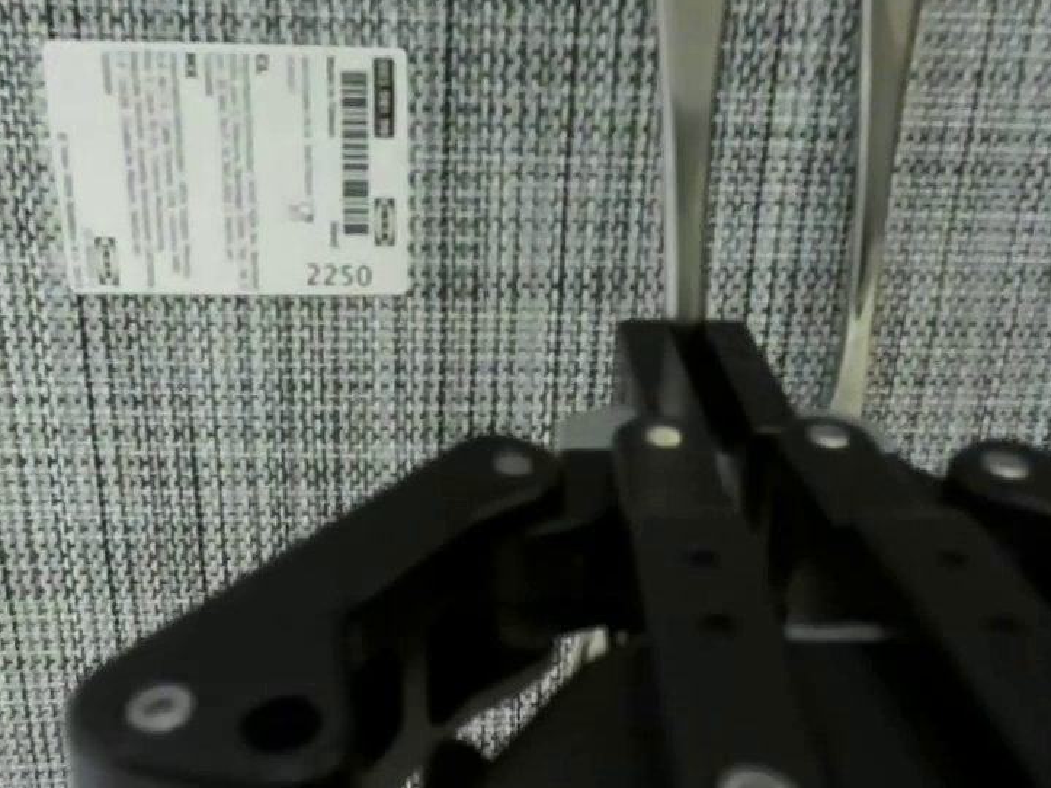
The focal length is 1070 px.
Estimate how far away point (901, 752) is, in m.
0.083
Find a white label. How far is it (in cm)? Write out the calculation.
Location: (227, 169)
Opposite edges: (54, 167), (412, 167)
Size in pixels = 412 - 54 = 358 px
Real size ≈ 6.2 cm
Depth = focal length × real size / size in pixels = 1070 × 6.2 / 358 = 18.5 cm
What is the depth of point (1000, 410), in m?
0.213
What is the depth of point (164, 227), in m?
0.189
